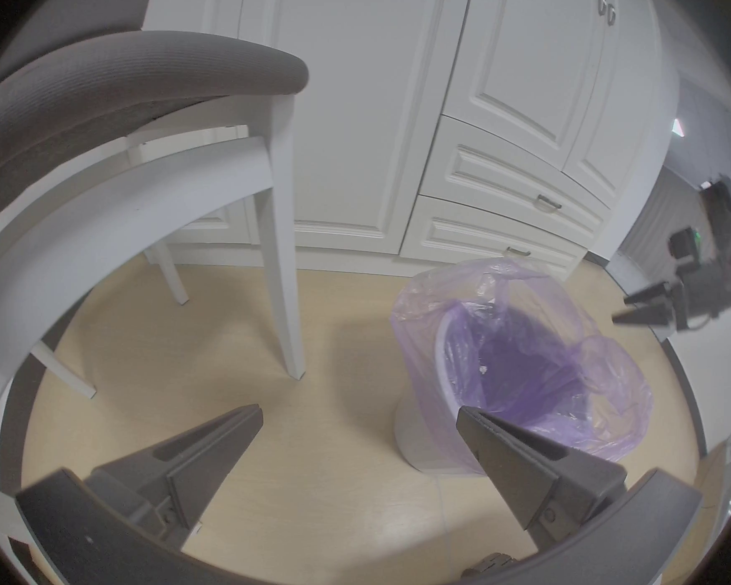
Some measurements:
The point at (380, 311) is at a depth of 21.9 in.
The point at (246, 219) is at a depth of 18.7 in.
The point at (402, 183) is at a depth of 18.0 in.
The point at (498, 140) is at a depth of 15.1 in.
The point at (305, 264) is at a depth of 23.8 in.
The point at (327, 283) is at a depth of 23.4 in.
